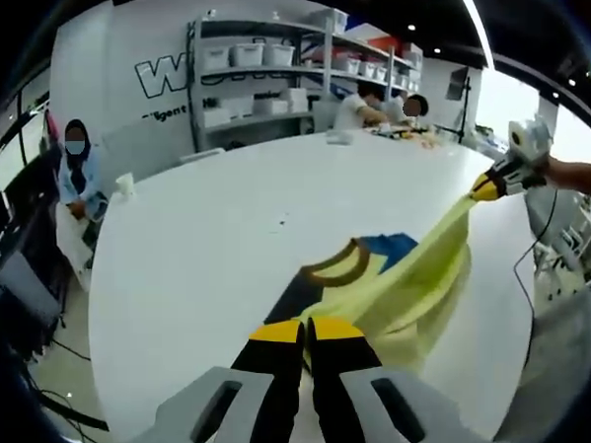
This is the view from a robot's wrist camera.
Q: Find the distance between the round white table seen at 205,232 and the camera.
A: 42.8 centimeters.
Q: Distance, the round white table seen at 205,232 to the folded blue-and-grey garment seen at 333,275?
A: 28.4 centimeters.
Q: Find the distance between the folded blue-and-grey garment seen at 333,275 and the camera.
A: 33.1 centimeters.
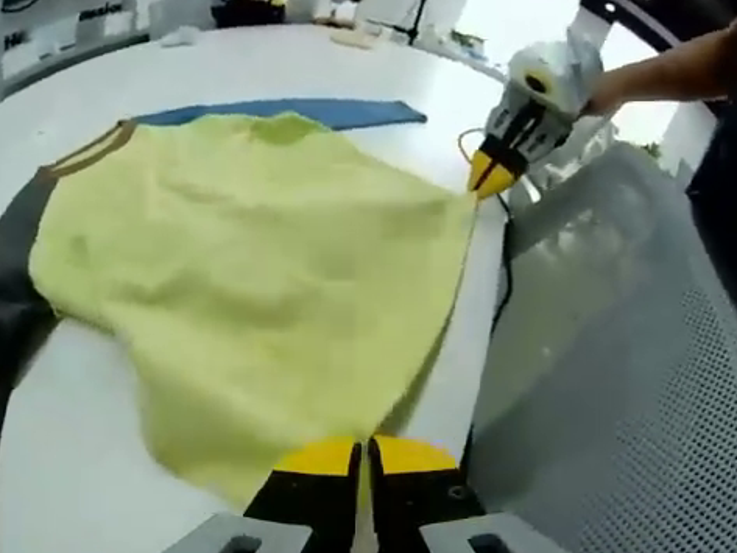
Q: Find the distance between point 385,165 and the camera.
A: 34.0 centimeters.
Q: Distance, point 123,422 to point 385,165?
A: 32.3 centimeters.
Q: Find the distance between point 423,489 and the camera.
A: 7.1 centimeters.
